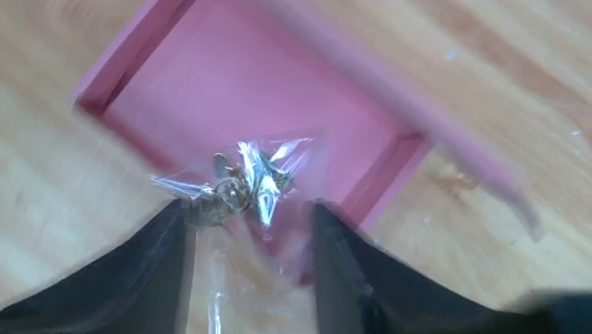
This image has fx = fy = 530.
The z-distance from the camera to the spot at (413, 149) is 9.6 inches.
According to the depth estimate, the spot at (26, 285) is 8.8 inches from the camera.
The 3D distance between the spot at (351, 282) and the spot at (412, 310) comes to 0.6 inches.
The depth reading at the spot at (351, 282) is 3.5 inches.
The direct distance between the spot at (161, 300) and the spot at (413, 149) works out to 6.7 inches.
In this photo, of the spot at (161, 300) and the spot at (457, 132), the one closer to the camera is the spot at (161, 300).
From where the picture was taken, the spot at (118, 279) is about 3.5 inches away.
